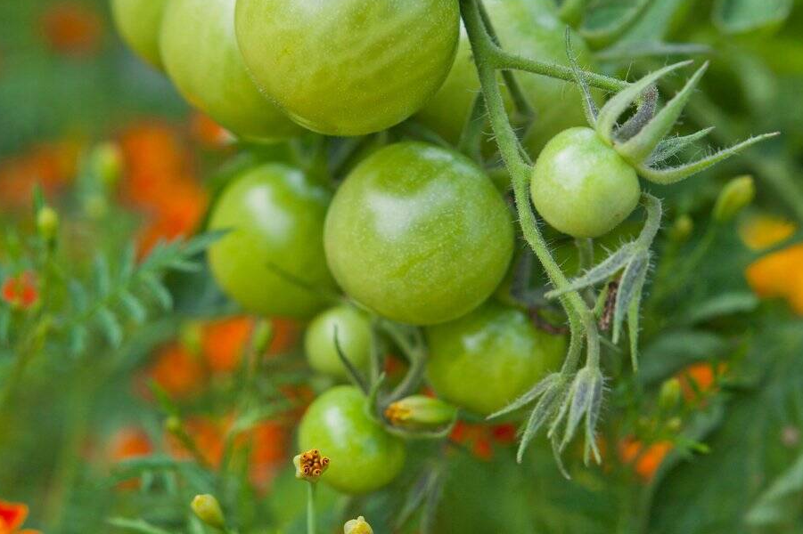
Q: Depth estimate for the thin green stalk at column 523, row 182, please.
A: 376 millimetres.
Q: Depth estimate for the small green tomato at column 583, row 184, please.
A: 356 millimetres.
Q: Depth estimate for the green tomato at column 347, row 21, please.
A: 373 millimetres.
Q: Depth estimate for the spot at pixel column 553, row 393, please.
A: 375 millimetres.
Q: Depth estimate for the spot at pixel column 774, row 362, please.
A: 505 millimetres.
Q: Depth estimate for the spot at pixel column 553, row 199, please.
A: 359 millimetres.
